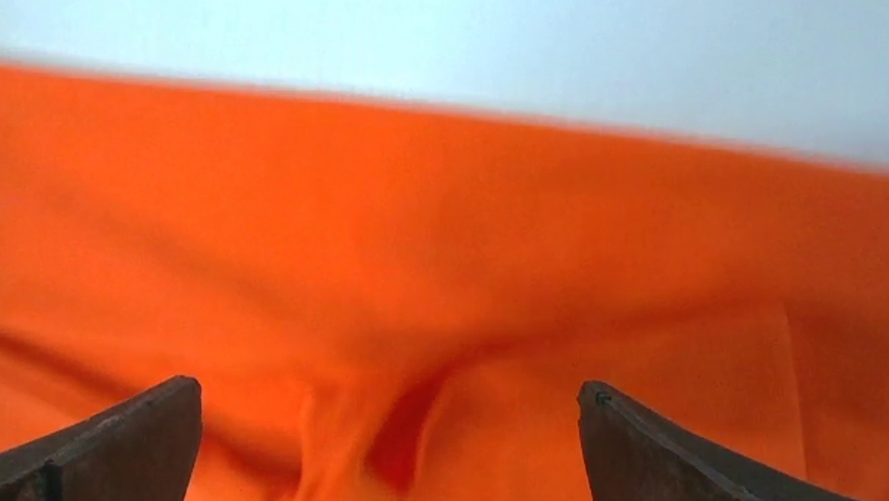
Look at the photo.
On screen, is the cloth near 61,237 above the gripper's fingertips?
yes
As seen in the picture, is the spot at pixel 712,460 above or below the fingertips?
below
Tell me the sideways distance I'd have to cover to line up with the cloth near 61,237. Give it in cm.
left: 12.7
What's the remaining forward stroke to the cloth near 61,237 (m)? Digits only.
0.095
